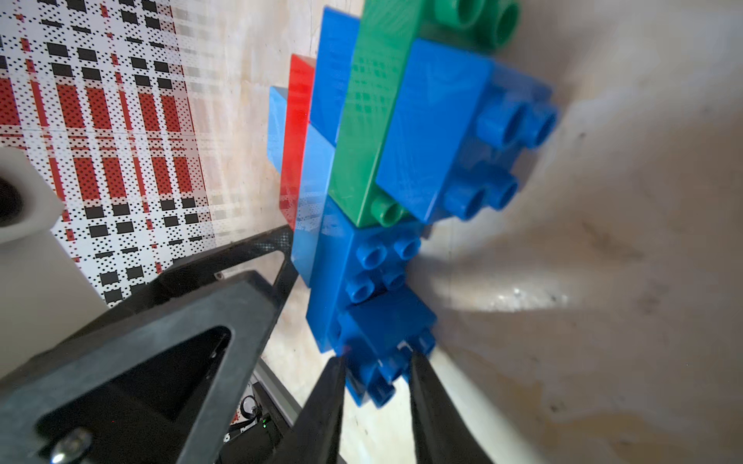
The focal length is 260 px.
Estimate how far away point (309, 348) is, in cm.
21.4
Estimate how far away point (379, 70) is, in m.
0.064
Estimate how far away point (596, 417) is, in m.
0.067
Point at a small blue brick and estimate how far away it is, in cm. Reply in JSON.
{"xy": [362, 258], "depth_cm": 8.2}
